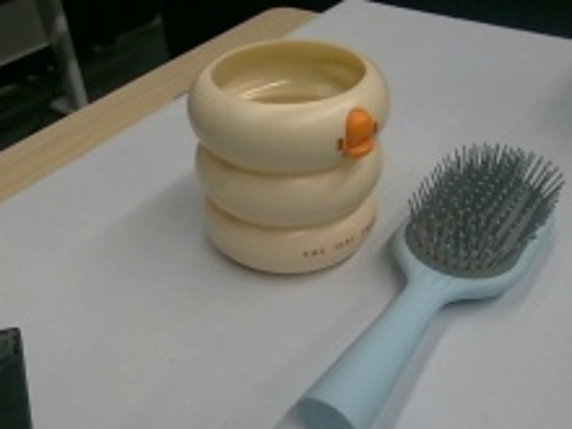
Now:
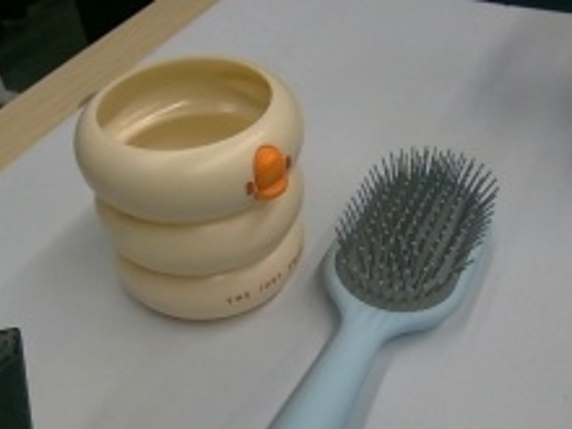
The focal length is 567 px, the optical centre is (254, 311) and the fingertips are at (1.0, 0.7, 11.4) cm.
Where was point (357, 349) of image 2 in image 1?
[419, 306]
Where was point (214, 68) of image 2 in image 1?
[316, 53]
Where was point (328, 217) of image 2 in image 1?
[403, 195]
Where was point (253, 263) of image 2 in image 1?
[331, 223]
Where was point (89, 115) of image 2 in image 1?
[203, 76]
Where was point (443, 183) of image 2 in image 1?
[512, 171]
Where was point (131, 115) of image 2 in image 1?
[237, 86]
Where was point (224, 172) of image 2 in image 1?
[319, 128]
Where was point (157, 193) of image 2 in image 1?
[256, 142]
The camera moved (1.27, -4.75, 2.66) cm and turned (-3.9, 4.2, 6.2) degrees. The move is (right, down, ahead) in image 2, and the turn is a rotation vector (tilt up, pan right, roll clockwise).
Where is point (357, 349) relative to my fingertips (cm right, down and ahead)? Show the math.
In image 1: (419, 306)
Lens distortion: small
Corrected for the turn = (419, 306) rotated by (3.9, -4.2, -6.2) degrees = (372, 252)
Parallax in y = 252 − 349 = -97 px
Pixels from centre = 252 − 311 = -59 px
Depth = (focal length × move down − pixels from centre × move ahead) ÷ parallax = (567 × (-4.75) − (-59) × 2.66) ÷ (-97) = (-2693.25 − (-156.94)) ÷ (-97) = -2536.31 ÷ (-97) = 26.1 cm
Right of the camera = (x − centre x) × depth ÷ focal length = (357 − 254) × 26.1 ÷ 567 = 4.7 cm
Down from the camera = (y − centre y) × depth ÷ focal length = (349 − 311) × 26.1 ÷ 567 = 1.7 cm
From the fingertips = (right, down, depth) − fingertips = (4.7, 1.7, 26.1) − (1.0, 0.7, 11.4) = (3.7, 1.0, 14.7) cm
Is that point where the fingertips would close? no
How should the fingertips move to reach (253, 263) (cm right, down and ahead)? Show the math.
In image 1: (331, 223)
Lens distortion: small
Corrected for the turn = (331, 223) rotated by (3.9, -4.2, -6.2) degrees = (278, 178)
Parallax in y = 178 − 263 = -85 px
Pixels from centre = 178 − 311 = -133 px
Depth = (focal length × move down − pixels from centre × move ahead) ÷ parallax = (567 × (-4.75) − (-133) × 2.66) ÷ (-85) = (-2693.25 − (-353.78)) ÷ (-85) = -2339.47 ÷ (-85) = 27.5 cm
Right of the camera = (x − centre x) × depth ÷ focal length = (253 − 254) × 27.5 ÷ 567 = 0.0 cm
Down from the camera = (y − centre y) × depth ÷ focal length = (263 − 311) × 27.5 ÷ 567 = -2.3 cm
From the fingertips = (right, down, depth) − fingertips = (0.0, -2.3, 27.5) − (1.0, 0.7, 11.4) = (-1.0, -3.0, 16.1) cm
Is that point where the fingertips would close? no
